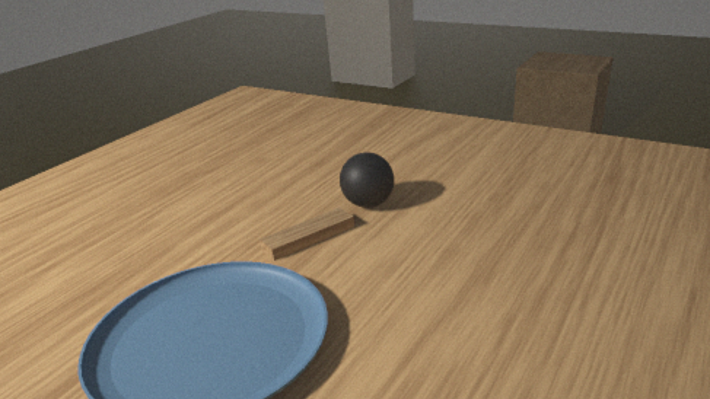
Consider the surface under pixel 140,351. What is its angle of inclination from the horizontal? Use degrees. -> 0
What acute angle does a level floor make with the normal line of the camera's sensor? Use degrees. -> 28
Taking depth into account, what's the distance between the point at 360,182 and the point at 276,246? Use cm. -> 10.7
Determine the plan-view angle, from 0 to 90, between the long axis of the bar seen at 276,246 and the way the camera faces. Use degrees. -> 58
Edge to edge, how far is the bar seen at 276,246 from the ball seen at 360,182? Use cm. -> 1.3
